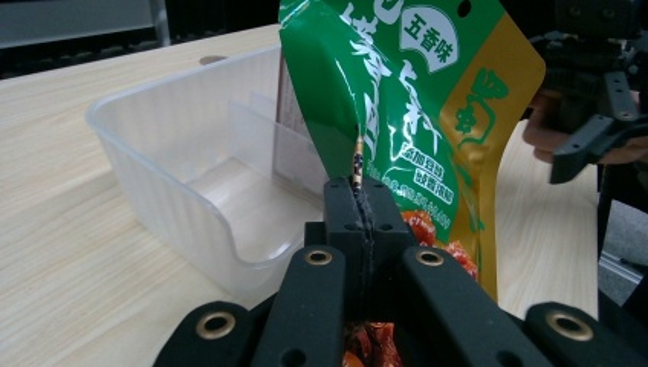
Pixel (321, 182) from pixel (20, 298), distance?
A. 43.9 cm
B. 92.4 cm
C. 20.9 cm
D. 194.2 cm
C. 20.9 cm
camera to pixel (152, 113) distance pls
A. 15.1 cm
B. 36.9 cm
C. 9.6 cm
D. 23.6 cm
D. 23.6 cm
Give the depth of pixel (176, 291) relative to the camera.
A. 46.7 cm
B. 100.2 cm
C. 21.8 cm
C. 21.8 cm
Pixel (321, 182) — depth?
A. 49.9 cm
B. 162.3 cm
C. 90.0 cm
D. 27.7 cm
D. 27.7 cm
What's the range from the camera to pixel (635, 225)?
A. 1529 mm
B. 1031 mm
A. 1529 mm
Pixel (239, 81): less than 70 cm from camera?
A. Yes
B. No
A. Yes
